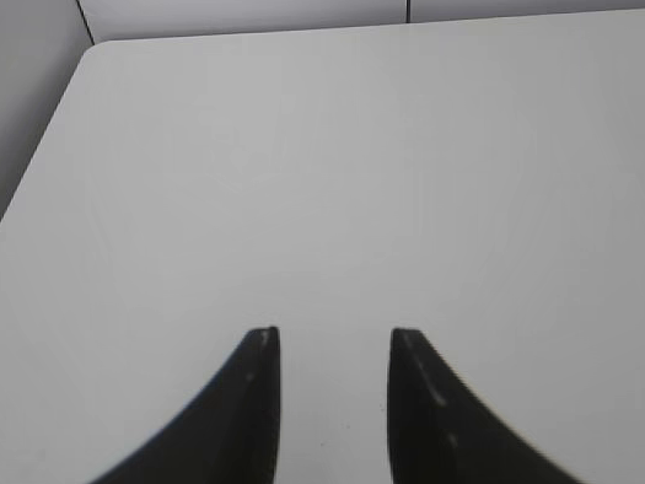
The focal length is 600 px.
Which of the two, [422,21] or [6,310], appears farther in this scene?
[422,21]

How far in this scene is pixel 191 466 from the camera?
7.3 cm

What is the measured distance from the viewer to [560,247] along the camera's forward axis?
1.434 feet

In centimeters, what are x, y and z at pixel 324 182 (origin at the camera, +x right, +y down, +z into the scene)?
(0.2, -4.9, 49.3)

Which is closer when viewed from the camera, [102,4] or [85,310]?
[85,310]

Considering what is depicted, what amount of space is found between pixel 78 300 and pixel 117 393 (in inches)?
3.30

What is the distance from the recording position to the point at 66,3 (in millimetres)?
640

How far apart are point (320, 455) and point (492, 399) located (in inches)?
4.16

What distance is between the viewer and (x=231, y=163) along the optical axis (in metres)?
0.513

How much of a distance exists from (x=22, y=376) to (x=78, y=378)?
0.117 feet

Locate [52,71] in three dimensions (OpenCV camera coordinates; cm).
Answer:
(-27.7, -17.4, 61.5)

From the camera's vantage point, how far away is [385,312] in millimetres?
406

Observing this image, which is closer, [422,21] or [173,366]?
[173,366]

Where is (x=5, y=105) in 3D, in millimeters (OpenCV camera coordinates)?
(-285, -123, 541)

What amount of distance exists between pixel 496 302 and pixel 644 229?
0.132 m

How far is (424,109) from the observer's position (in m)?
0.552

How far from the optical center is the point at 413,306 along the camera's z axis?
16.12 inches

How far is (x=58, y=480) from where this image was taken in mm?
340

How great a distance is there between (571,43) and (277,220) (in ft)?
1.218

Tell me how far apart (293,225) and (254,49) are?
26.6 centimetres

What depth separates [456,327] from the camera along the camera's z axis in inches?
15.65
